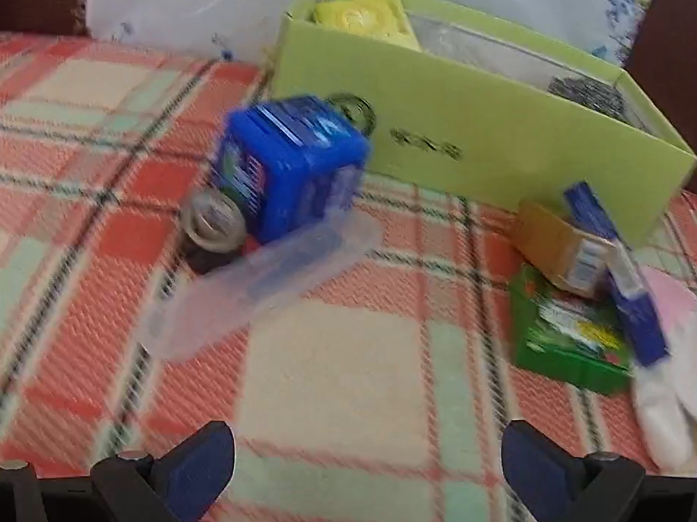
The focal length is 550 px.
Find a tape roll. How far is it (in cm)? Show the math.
Location: (212, 224)
Opposite edges: (181, 231), (246, 229)
Size in pixels = √((246 - 181)² + (231 - 229)²) = 65 px
True size ≈ 3.0 cm
Depth = focal length × true size / size in pixels = 550 × 3.0 / 65 = 25.4 cm
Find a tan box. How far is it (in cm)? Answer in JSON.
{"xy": [573, 257], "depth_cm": 25.5}
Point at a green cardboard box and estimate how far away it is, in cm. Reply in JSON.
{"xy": [446, 124], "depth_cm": 31.2}
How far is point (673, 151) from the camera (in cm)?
30.7
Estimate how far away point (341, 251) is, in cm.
28.2
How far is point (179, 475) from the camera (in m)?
0.103
